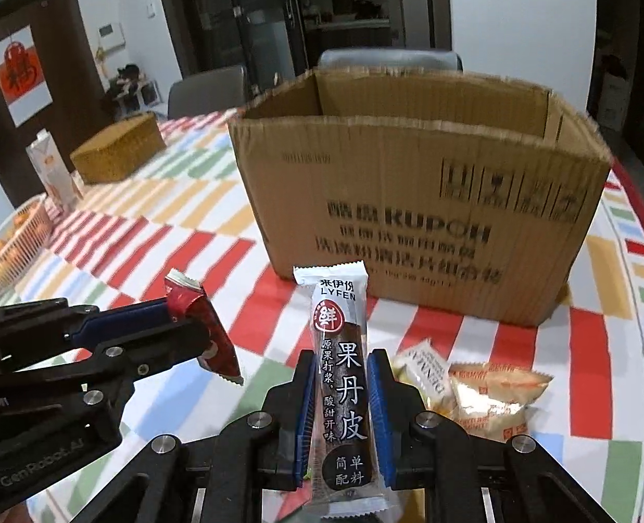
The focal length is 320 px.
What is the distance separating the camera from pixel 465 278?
0.663ft

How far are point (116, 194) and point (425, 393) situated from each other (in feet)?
2.108

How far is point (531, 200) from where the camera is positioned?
140mm

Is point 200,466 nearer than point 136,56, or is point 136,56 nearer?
point 200,466

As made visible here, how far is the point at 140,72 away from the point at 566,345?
2.537 metres

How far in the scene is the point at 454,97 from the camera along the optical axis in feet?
0.795

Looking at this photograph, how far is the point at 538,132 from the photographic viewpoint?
22.5 cm

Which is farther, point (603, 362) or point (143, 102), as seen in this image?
point (143, 102)

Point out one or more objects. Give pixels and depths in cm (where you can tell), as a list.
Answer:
- fruit basket (14,253)
- long dark fruit-leather bar (344,382): 10.6 cm
- open cardboard box (416,205): 17.7 cm
- pale green packet (423,372): 18.1 cm
- woven box (118,154): 55.9 cm
- carton (51,169)

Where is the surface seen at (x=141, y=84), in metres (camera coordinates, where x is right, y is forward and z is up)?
(-1.220, 1.654, 1.185)

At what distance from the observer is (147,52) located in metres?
1.587

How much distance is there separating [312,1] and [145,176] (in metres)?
3.730

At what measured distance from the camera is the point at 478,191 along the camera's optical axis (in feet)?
0.499

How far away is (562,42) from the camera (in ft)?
2.435

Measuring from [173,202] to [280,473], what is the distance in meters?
0.471

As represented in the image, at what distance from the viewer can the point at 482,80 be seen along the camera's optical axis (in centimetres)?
22.0

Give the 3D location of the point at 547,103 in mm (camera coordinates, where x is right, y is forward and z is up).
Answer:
(191, 202, 140)

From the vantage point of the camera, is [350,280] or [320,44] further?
[320,44]
